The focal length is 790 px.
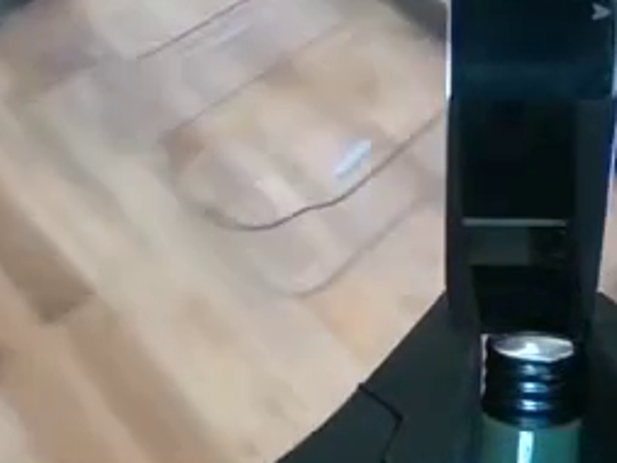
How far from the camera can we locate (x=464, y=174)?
0.279ft

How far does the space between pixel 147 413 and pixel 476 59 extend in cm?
46.4

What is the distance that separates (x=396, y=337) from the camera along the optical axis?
0.505 metres

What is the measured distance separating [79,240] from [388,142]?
228 millimetres

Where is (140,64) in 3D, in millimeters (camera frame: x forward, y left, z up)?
(670, 133, 136)

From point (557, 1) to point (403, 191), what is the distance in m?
0.486

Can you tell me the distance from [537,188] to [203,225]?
50.3 centimetres

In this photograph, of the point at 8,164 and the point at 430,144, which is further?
the point at 8,164

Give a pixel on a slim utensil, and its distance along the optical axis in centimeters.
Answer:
[527,40], 7.8 centimeters

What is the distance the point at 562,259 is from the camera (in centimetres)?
8.4

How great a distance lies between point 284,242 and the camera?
21.93 inches

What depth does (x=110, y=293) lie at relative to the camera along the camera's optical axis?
0.562 meters

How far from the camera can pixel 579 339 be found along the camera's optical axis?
8.5 cm

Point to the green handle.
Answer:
(525, 444)

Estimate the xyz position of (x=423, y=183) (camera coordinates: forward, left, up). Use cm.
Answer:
(56.1, -8.3, 3.4)

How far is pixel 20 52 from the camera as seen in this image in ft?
2.303

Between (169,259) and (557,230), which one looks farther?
(169,259)

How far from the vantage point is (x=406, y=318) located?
1.676 ft

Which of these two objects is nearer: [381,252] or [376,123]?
[381,252]
